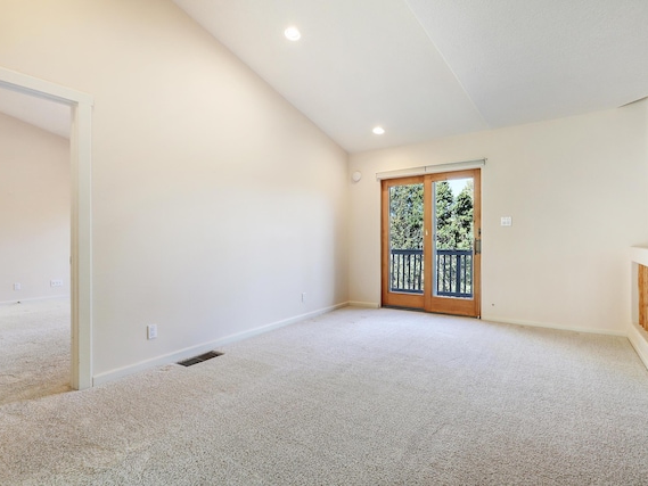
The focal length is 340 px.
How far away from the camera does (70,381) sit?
8.36 feet

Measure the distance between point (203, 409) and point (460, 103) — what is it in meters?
3.92

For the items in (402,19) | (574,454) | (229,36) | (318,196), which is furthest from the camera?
(318,196)

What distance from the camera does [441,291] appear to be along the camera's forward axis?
4854mm

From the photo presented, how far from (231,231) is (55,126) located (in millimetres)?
4702

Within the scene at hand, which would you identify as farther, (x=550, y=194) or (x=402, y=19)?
(x=550, y=194)

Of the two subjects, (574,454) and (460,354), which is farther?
(460,354)

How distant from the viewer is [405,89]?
12.3 ft

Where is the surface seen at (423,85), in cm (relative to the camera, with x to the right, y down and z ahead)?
(108, -171, 365)

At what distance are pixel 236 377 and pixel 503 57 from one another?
3.52m

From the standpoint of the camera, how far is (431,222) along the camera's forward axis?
488cm

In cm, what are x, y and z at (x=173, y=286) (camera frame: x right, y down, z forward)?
(-134, 39, 307)

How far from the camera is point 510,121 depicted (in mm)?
4082

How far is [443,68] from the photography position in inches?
131

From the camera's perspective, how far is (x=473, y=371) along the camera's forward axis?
8.85 feet

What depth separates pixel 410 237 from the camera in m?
5.12

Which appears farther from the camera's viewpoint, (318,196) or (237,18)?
(318,196)

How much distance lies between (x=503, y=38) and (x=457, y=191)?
2.24 m

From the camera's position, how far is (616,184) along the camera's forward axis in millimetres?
3621

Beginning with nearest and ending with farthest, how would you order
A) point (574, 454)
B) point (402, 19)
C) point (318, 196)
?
1. point (574, 454)
2. point (402, 19)
3. point (318, 196)

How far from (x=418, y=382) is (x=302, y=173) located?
307 cm

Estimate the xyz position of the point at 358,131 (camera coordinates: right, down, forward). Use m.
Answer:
(0.49, -1.60, 4.85)

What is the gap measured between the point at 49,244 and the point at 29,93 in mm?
5103
